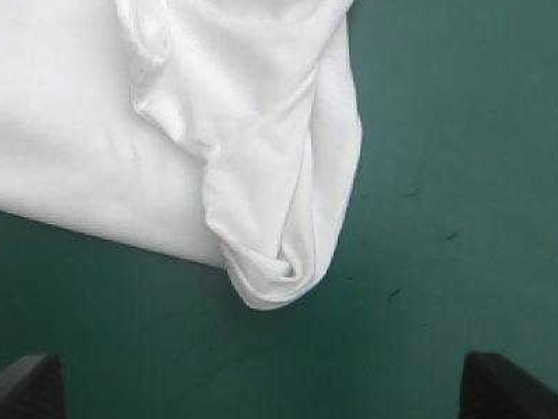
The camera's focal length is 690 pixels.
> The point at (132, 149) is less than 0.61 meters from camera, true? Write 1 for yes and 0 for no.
1
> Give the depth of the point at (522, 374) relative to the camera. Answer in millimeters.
110 millimeters
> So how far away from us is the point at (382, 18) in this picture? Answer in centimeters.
29.3 centimeters
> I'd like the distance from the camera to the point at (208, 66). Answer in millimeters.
272 millimeters
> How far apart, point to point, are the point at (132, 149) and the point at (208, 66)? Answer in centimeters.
4.5 centimeters
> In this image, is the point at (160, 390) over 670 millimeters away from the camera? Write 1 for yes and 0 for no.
0
